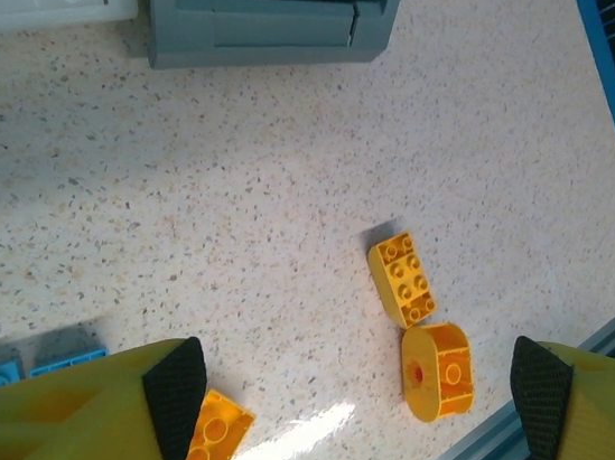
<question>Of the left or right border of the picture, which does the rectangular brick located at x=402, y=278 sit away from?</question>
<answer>left</answer>
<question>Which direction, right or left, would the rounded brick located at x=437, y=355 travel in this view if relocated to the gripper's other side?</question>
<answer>left</answer>
